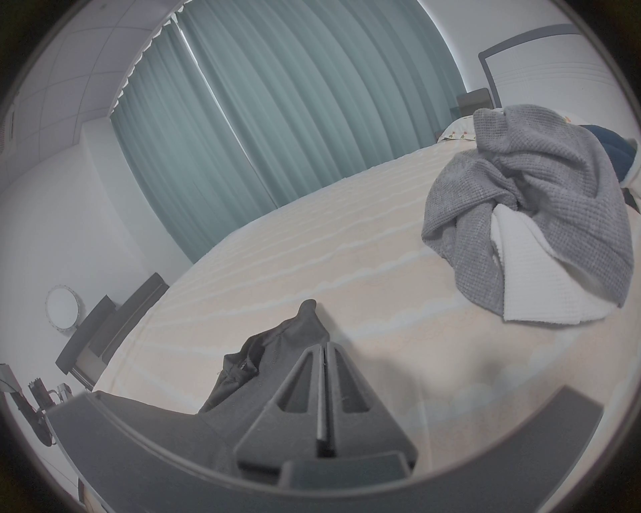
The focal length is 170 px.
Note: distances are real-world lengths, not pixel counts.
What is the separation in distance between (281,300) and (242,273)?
21.9cm

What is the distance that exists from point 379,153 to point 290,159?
0.645 m

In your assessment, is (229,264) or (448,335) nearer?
(448,335)

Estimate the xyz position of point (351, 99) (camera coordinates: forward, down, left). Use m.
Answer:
(0.882, -1.036, -0.205)

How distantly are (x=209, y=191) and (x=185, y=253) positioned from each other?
114.3 cm

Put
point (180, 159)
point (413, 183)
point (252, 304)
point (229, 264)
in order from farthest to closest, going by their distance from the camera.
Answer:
1. point (180, 159)
2. point (229, 264)
3. point (413, 183)
4. point (252, 304)

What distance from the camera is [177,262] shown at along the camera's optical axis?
6.224 feet

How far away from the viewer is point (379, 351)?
12.1 cm

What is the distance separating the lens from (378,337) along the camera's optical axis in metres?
0.131

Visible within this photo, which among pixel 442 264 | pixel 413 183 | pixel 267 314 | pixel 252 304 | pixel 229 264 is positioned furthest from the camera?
pixel 229 264

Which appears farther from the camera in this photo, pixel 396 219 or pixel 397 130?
pixel 397 130

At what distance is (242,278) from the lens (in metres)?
0.369

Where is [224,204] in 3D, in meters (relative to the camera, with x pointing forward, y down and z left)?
(1.493, -0.498, 0.913)

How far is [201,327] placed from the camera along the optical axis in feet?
0.904

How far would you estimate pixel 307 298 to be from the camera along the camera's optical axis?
0.213m

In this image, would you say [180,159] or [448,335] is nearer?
[448,335]

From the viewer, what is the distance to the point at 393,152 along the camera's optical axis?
1039mm

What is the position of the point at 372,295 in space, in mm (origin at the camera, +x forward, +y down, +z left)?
(171, 39, -54)

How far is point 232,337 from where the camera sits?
212mm

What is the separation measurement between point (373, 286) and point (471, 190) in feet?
0.457

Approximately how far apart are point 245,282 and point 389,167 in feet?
2.364

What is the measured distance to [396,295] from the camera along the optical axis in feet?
0.512

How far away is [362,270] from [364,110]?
1.236 m
